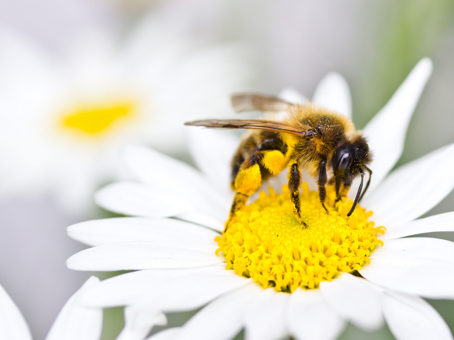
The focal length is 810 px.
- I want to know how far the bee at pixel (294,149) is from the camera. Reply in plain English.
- The scene depth at the bee at pixel (294,149) is 67 millimeters.
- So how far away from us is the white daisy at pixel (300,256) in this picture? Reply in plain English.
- Seen from the camera, the white daisy at pixel (300,256) lies at a depth of 60 millimeters.
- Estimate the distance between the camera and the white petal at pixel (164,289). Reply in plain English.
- From where the picture was taken, the white petal at pixel (164,289) is about 55 millimeters away.
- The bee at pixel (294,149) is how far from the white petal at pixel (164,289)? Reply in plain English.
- As the crow flies, the white petal at pixel (164,289) to the bee at pixel (294,149) is 18 millimeters.
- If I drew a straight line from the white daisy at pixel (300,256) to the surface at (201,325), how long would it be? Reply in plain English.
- The surface at (201,325) lies at a distance from the white daisy at pixel (300,256) of about 11 millimeters.
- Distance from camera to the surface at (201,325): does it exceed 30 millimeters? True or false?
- true
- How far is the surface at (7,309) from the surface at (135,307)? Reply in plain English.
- The surface at (135,307) lies at a distance from the surface at (7,309) of about 11 millimeters.
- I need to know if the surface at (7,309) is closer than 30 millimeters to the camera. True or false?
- false
